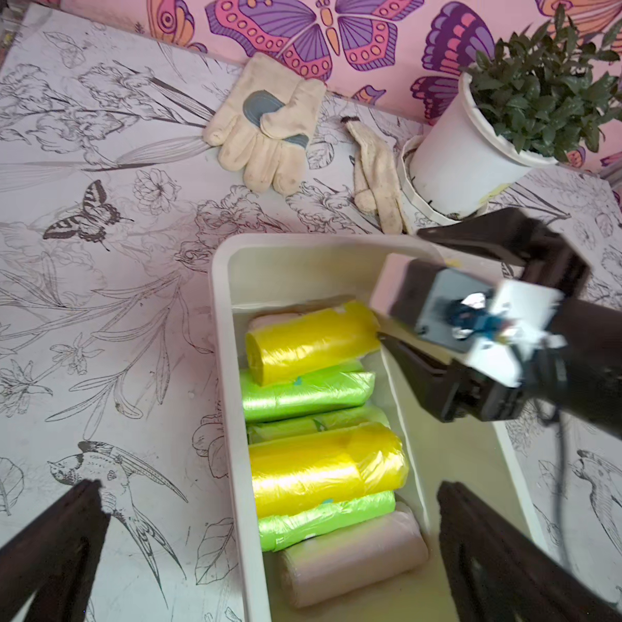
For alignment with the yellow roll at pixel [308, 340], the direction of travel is right.
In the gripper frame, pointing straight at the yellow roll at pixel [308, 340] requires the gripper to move down.
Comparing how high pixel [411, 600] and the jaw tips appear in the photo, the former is lower.
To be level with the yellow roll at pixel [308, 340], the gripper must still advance 0.186 m.
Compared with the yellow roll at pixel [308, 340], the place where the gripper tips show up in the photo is lower.
